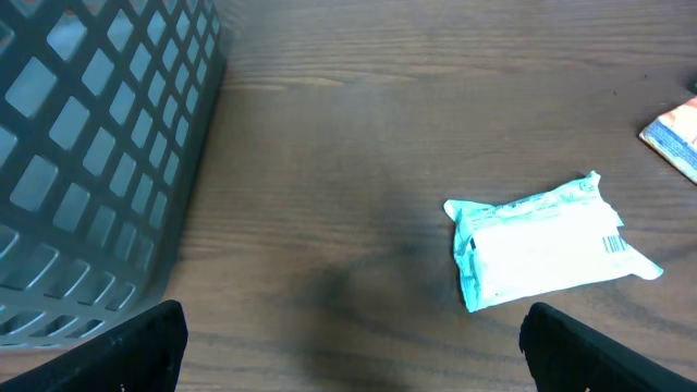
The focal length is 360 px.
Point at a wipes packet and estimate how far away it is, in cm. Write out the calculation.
Position in the image: (545, 245)
Opposite edges: (454, 258), (620, 226)
Size in the image = √((620 - 454)² + (258 - 226)²) = 169 px
Actual size ≈ 11.3 cm
Depth = focal length × actual size / size in the image = 360 × 11.3 / 169 = 24.1 cm
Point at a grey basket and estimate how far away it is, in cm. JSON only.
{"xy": [99, 163], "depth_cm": 19.1}
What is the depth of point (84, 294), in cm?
18.5
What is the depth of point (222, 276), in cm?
27.6
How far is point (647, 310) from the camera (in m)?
0.23
